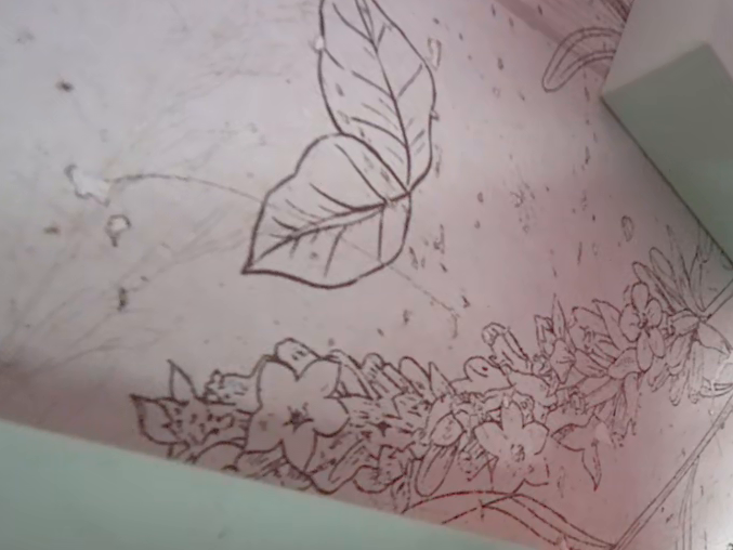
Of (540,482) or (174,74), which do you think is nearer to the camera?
(174,74)

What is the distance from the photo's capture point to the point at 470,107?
0.592ft

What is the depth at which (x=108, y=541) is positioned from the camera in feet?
0.29

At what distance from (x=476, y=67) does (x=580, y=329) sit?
64mm

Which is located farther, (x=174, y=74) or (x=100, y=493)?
(x=174, y=74)

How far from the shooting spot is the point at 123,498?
0.296 ft

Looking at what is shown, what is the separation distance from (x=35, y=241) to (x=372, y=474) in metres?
0.07

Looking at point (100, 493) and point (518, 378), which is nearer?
point (100, 493)

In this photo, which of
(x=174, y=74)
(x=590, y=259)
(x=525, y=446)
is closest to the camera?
(x=174, y=74)

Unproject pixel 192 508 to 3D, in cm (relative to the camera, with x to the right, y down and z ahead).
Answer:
(-2.0, 2.7, 9.3)

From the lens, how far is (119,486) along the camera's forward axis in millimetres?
90

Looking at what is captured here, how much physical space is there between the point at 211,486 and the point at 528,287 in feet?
0.34

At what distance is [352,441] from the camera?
5.72 inches

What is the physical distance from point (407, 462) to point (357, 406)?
0.050ft

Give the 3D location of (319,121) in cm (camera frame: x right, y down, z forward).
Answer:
(-0.7, -2.7, 15.8)

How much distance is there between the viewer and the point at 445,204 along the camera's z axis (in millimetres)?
170

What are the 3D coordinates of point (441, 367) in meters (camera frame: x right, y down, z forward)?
(0.016, 0.019, 0.160)

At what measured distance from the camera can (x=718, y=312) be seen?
221mm

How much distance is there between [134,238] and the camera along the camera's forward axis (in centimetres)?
13.5

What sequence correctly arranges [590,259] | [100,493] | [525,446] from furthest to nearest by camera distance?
[590,259] > [525,446] > [100,493]

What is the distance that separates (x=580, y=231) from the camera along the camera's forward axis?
192 mm

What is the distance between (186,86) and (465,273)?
0.06 metres

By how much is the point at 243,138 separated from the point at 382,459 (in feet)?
0.20
